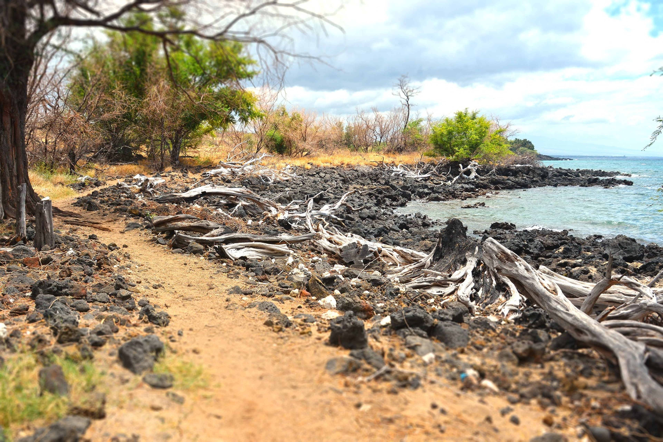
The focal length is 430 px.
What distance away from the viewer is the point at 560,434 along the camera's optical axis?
256 cm

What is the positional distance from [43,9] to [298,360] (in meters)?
3.46

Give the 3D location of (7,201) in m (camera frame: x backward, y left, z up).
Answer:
(-7.43, 5.63, 0.34)

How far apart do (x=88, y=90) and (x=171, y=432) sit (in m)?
10.5

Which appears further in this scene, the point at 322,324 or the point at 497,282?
the point at 497,282

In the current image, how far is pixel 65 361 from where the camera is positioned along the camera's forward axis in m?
3.21

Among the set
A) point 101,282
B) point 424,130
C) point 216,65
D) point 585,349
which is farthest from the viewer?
point 424,130

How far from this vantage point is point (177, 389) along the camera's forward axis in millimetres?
3115

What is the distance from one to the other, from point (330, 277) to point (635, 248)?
8149 millimetres

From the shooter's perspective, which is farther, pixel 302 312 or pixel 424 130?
pixel 424 130

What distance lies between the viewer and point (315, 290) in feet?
19.0

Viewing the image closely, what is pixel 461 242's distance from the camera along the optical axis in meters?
6.79

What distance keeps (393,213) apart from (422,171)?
49.1ft

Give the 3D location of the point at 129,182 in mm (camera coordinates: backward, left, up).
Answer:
(-14516, 6864, 1294)

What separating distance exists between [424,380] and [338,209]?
10.00 metres

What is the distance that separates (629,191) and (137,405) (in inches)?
1345

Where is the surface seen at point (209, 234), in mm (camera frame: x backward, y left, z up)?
(-8133, 2333, -265)

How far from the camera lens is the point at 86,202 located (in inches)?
424

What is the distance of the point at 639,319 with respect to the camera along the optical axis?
403 centimetres

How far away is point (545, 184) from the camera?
105ft

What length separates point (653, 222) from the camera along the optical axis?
16109mm

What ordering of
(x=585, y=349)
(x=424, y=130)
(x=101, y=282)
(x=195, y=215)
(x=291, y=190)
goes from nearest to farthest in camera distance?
(x=585, y=349)
(x=101, y=282)
(x=195, y=215)
(x=291, y=190)
(x=424, y=130)

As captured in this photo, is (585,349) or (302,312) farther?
(302,312)
